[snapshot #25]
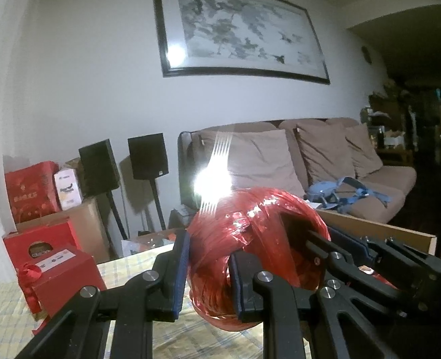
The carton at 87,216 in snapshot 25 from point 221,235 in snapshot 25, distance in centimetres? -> 80 cm
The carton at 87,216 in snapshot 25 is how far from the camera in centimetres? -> 69 cm
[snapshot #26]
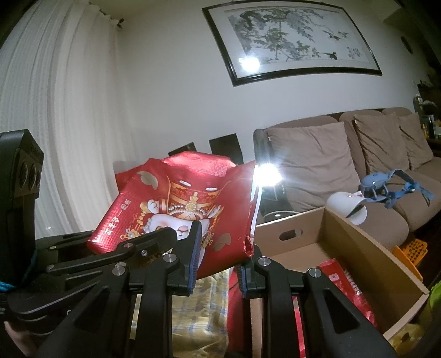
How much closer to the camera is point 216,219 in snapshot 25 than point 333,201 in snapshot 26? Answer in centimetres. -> 52 cm
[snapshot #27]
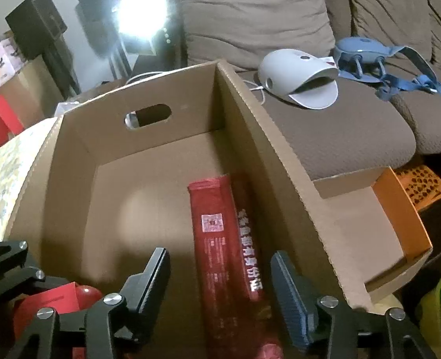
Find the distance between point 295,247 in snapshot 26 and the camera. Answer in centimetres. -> 42 cm
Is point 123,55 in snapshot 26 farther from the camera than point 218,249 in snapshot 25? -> Yep
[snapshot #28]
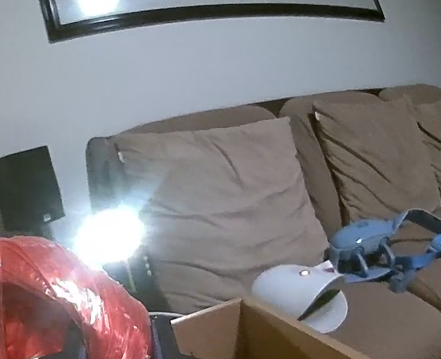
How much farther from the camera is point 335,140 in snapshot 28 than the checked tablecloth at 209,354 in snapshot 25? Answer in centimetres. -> 105 cm
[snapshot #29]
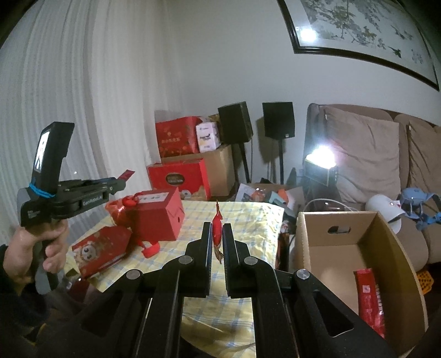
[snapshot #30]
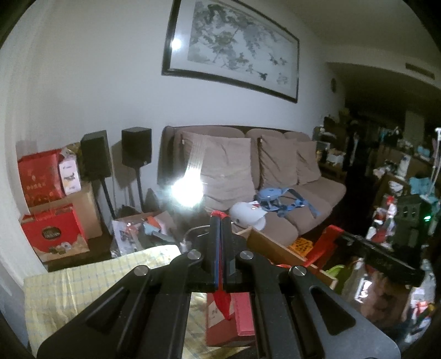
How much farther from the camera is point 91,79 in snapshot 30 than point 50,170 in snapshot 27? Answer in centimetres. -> 48 cm
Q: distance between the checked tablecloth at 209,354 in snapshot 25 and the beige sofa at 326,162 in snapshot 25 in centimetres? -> 138 cm
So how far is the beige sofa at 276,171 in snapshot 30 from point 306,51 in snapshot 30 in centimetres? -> 195 cm
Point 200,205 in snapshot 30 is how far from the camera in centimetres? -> 75 cm
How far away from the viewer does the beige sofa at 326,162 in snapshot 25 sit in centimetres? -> 129 cm
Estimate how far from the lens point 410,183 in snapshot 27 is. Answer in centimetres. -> 66 cm
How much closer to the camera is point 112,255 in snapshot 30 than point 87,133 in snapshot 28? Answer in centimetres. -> 63 cm
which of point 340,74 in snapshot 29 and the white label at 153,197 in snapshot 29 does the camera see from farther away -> Point 340,74 in snapshot 29
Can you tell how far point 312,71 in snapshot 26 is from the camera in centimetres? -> 100 cm
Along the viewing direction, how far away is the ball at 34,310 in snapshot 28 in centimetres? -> 10 cm
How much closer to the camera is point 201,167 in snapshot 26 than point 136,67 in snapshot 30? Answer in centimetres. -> 63 cm
